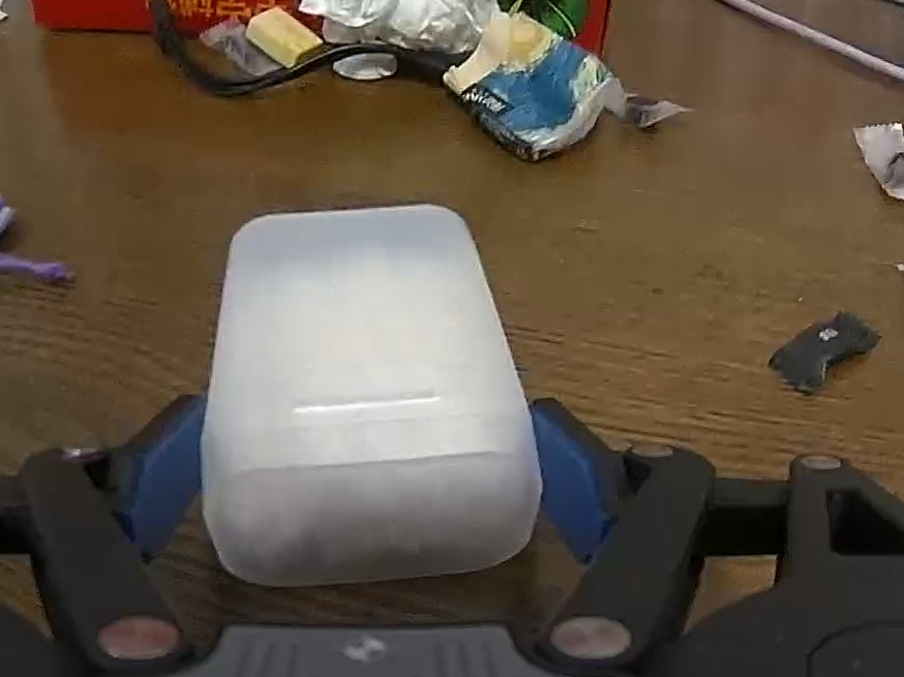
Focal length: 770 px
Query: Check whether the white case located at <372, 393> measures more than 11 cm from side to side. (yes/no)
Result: no
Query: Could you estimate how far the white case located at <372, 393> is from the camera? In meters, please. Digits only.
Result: 0.120
